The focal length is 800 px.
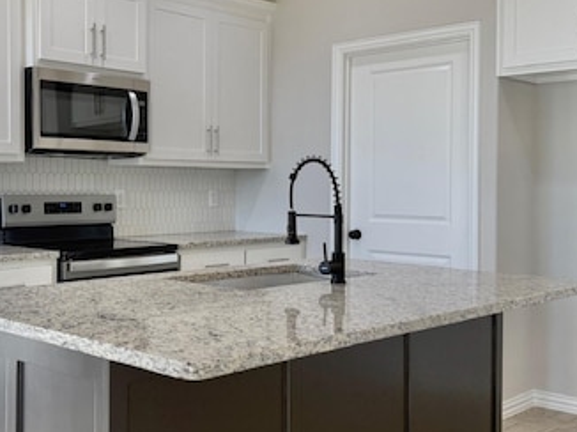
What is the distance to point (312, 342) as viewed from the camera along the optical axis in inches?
64.9

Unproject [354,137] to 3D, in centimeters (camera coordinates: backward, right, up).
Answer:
(-487, 39, 47)

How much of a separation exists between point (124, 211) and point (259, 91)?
1179 millimetres

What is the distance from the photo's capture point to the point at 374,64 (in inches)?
189

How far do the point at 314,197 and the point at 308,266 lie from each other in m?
2.00

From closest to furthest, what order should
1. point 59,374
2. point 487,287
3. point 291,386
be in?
point 59,374 → point 291,386 → point 487,287

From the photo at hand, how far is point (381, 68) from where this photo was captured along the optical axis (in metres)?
4.76

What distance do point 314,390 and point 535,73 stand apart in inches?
101

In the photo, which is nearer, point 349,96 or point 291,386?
point 291,386

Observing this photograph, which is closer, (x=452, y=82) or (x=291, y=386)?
(x=291, y=386)

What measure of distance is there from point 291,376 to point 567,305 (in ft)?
9.40

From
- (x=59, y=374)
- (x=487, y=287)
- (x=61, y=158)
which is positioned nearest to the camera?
(x=59, y=374)

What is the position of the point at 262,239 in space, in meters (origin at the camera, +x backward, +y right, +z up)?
(-4.79, -0.16, -0.14)

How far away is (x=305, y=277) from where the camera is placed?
292 centimetres

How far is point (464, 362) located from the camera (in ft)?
9.03

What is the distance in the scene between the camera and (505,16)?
163 inches

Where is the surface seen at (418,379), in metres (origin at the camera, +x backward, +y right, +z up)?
(-2.54, 0.39, -0.50)

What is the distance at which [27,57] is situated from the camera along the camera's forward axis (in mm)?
3783

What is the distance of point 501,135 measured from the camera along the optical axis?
13.9 ft

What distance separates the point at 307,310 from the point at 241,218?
11.4 ft

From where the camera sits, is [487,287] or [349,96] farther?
[349,96]

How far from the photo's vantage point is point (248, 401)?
6.47 feet

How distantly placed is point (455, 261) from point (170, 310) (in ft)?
9.01
